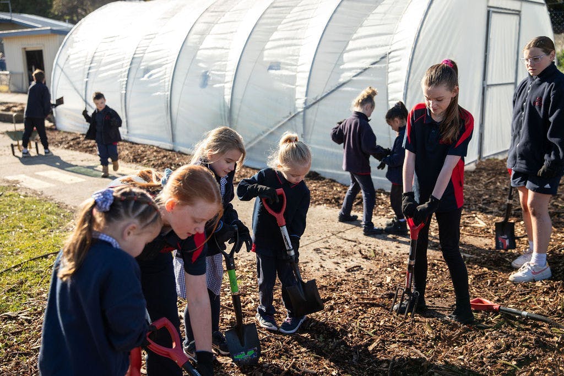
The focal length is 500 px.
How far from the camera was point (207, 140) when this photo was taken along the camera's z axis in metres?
3.52

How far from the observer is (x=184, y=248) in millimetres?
2762

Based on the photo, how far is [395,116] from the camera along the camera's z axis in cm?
614

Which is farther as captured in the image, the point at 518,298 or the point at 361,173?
the point at 361,173

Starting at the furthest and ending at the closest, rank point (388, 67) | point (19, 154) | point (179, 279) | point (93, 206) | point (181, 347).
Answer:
point (19, 154)
point (388, 67)
point (179, 279)
point (181, 347)
point (93, 206)

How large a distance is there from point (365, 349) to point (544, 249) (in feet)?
7.18

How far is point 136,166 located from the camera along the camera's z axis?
10.3m

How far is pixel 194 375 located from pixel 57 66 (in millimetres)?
14274

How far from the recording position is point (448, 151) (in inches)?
149

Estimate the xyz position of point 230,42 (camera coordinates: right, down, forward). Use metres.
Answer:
(-1.09, -3.08, 10.61)

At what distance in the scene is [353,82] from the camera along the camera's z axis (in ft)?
27.4

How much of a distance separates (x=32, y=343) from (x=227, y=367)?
4.95 feet

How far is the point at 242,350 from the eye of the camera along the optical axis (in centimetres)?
343

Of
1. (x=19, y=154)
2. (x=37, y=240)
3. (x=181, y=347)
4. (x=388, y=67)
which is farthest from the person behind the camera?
(x=19, y=154)

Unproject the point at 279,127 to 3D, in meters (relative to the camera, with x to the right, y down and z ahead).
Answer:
(-0.05, -1.14, 9.43)

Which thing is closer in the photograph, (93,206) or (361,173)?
(93,206)

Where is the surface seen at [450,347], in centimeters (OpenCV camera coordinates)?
(124, 117, 370)

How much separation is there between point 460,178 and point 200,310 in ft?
7.36

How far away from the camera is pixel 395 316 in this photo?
13.6ft

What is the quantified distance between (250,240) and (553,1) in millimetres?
15117

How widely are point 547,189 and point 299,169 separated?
248 cm

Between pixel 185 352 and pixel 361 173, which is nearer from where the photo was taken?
pixel 185 352

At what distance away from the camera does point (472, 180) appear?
8.45 meters
